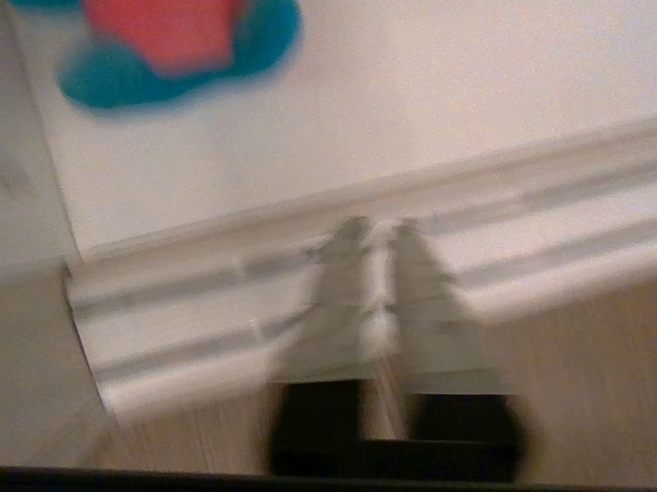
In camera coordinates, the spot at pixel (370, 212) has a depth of 288 millimetres.
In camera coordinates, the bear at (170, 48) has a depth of 209 millimetres.
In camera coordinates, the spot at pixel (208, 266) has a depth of 279 millimetres.
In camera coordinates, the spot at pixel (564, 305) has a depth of 383 millimetres.
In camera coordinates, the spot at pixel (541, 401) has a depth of 385 millimetres.
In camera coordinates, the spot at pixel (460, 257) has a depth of 300 millimetres.
